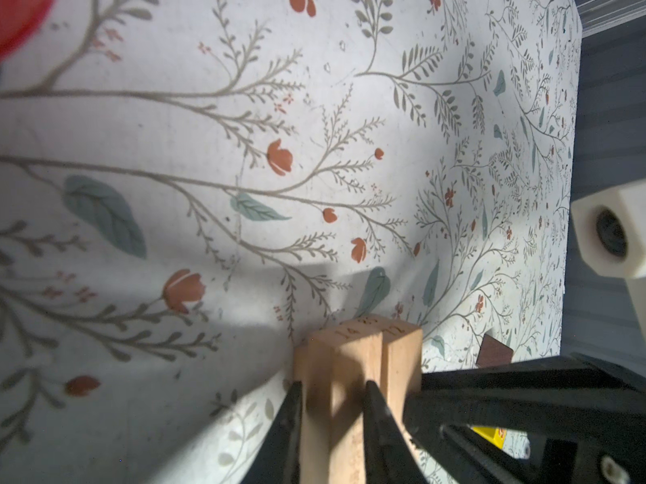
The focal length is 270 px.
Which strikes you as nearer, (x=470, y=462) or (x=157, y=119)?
(x=157, y=119)

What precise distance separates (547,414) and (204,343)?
0.388 feet

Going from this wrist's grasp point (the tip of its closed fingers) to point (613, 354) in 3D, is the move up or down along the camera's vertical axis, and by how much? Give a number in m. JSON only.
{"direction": "down", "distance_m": 0.141}

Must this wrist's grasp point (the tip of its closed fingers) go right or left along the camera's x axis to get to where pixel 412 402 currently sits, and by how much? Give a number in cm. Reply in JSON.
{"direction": "right", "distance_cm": 3.5}

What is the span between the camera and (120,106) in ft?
0.237

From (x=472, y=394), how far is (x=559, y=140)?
0.469 m

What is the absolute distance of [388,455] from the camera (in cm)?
6.3

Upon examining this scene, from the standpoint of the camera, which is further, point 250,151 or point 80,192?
point 250,151

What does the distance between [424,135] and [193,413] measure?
171 millimetres

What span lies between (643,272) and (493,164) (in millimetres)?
166

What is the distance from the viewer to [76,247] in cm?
6.9

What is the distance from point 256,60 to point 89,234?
71mm

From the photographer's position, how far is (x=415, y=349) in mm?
118

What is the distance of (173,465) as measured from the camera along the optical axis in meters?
0.086

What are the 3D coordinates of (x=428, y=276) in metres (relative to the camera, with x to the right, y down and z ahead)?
(0.070, 0.022, 0.177)

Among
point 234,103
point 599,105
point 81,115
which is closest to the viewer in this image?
point 81,115

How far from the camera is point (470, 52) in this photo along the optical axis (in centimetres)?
19.7

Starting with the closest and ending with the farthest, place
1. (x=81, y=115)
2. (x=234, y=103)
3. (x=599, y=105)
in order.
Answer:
(x=81, y=115), (x=234, y=103), (x=599, y=105)

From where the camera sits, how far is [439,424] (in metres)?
0.108

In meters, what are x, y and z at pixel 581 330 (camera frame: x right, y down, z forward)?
(0.502, 0.160, 0.508)

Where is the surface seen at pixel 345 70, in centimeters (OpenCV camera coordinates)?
(1.0, -7.1, 12.1)

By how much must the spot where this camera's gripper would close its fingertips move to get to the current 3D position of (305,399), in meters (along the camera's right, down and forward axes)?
(-0.009, 0.004, 0.007)

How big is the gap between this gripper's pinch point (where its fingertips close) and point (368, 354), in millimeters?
19

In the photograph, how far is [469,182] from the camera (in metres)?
0.209

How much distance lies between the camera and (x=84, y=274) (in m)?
0.070

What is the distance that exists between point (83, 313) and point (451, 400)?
0.125 meters

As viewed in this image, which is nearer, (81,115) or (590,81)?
(81,115)
